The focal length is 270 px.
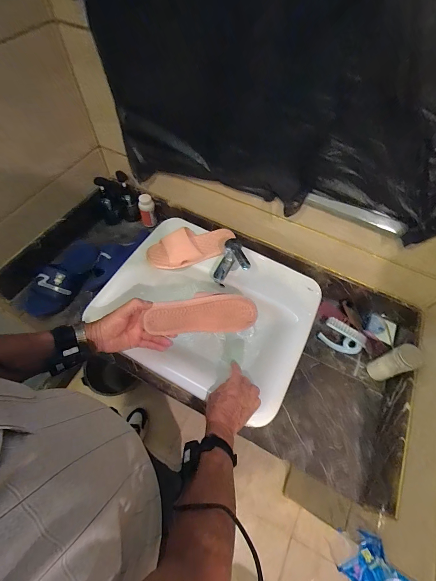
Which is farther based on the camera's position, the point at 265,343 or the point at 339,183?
the point at 265,343

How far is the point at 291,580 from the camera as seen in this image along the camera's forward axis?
3.409 ft

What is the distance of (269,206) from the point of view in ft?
2.388

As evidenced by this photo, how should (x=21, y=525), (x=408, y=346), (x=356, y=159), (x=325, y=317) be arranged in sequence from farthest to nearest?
(x=325, y=317)
(x=408, y=346)
(x=356, y=159)
(x=21, y=525)

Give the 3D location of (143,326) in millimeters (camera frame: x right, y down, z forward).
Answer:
(-159, 78, 589)

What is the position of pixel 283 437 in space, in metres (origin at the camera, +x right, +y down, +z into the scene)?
(0.164, 0.370, 0.689)

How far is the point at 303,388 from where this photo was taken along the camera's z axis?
750mm

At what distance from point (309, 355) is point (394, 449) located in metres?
0.276

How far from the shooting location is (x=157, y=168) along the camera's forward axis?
786 millimetres

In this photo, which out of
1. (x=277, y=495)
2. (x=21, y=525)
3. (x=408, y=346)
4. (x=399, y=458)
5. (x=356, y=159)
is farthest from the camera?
(x=277, y=495)

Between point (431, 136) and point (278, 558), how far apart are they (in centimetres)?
146.1

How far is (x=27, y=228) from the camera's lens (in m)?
0.692

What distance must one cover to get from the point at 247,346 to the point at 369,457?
396 mm

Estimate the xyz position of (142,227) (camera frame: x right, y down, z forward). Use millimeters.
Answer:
(-265, -220, 963)

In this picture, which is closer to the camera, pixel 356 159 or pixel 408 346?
pixel 356 159

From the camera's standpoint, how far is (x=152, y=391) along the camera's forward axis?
4.827 ft

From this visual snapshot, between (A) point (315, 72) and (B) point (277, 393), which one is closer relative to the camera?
(A) point (315, 72)

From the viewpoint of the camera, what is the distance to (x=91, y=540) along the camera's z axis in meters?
0.208

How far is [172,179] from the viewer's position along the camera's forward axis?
2.633 ft

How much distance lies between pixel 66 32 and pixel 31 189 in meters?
0.337

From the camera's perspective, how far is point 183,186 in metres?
0.814

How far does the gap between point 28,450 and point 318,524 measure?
1.297 metres

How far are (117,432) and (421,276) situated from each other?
76.1 cm
